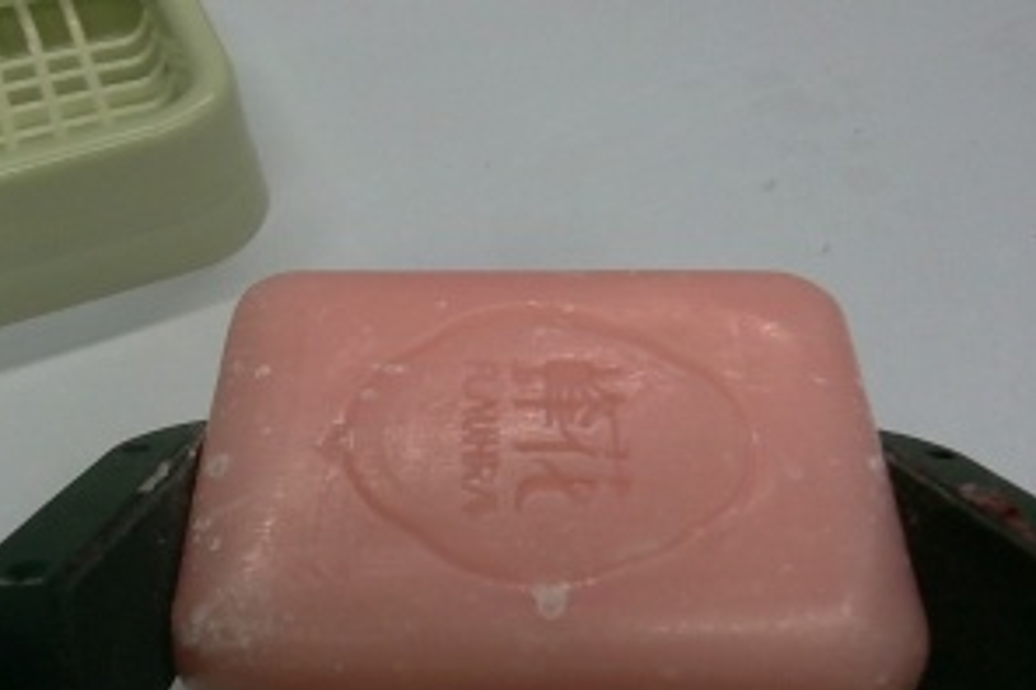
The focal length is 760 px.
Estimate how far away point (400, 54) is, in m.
0.208
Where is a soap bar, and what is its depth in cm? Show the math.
Pixel: (544, 509)
Edges: (197, 497), (890, 497)
Apparent span = 890 − 197 = 693 px
Physical span ≈ 7.0 cm
Distance = focal length × physical span ÷ apparent span = 760 × 7.0 ÷ 693 = 7.7 cm
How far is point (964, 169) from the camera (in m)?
0.194
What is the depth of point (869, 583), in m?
0.070
